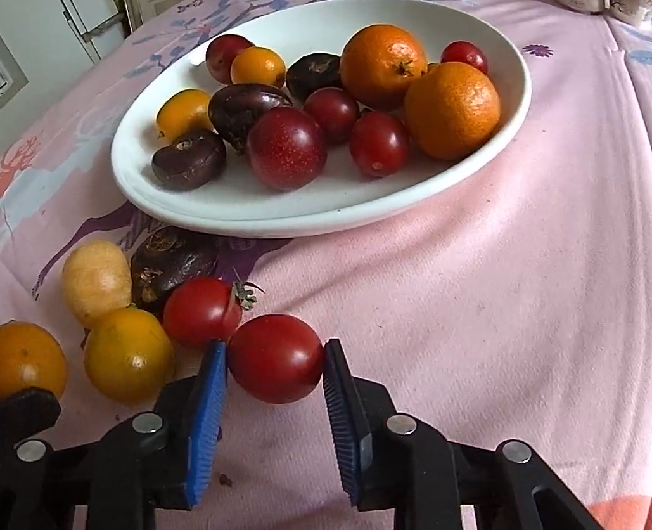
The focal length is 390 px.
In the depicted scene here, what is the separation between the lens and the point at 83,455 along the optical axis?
2.59 inches

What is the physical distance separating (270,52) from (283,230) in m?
0.158

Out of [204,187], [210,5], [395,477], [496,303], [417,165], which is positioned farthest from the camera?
[210,5]

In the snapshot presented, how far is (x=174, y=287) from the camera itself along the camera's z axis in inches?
6.09

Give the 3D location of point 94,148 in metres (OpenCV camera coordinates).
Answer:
(-0.202, -0.103, 0.290)

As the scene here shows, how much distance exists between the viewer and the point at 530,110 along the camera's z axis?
201 millimetres

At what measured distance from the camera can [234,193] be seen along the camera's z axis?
19.5cm

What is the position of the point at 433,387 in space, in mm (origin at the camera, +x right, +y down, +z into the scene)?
(38, 42, 127)

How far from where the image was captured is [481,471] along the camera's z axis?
7.3cm

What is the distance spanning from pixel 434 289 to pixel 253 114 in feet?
0.397

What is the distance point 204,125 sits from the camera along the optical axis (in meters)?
0.217

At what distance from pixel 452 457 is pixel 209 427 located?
0.187 ft

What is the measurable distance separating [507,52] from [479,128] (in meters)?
0.089

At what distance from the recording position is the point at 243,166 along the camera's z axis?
208 millimetres

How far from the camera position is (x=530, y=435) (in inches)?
4.22

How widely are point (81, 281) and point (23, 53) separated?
4.504ft

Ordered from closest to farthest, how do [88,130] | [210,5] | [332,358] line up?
[332,358] → [88,130] → [210,5]

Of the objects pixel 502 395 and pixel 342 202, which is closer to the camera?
pixel 502 395

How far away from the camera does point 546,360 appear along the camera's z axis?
0.121m

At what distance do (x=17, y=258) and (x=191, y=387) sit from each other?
0.770 feet

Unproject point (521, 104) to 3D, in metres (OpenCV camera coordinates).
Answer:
(0.091, -0.071, 0.152)

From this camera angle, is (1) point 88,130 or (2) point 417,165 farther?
(1) point 88,130
